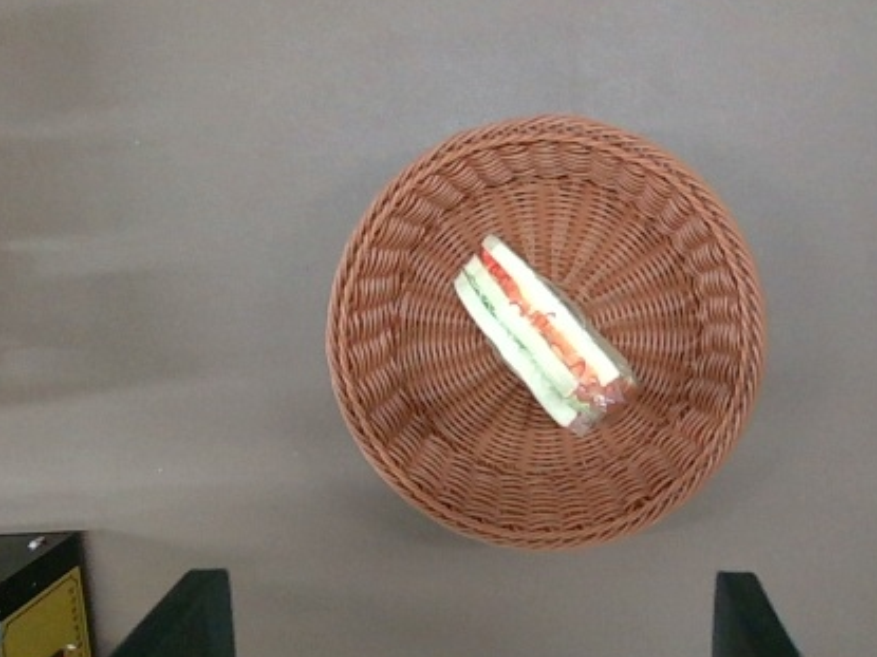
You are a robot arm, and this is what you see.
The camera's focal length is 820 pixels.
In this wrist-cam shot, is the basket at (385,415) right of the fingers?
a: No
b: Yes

a

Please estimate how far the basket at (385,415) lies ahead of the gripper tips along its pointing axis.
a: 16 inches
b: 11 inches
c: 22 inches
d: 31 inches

a

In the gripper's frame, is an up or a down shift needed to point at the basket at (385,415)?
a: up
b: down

b

